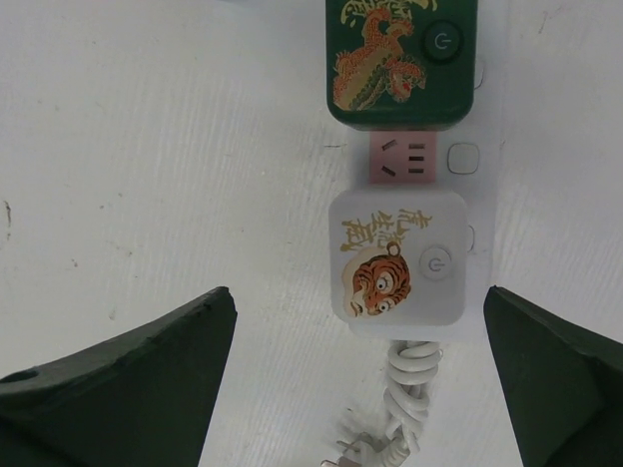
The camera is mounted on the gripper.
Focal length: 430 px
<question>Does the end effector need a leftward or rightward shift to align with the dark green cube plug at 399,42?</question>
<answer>Right.</answer>
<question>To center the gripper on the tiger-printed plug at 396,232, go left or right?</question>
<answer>Right.</answer>
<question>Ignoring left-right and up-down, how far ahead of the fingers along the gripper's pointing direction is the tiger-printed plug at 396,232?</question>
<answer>3.2cm.</answer>
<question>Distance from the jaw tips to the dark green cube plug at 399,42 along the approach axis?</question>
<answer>7.6cm.</answer>
